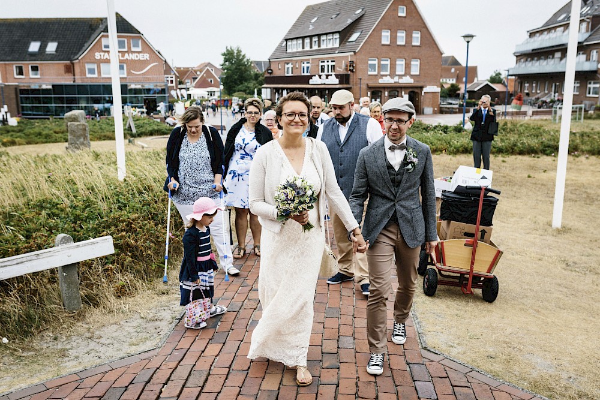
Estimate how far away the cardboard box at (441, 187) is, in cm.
671.5
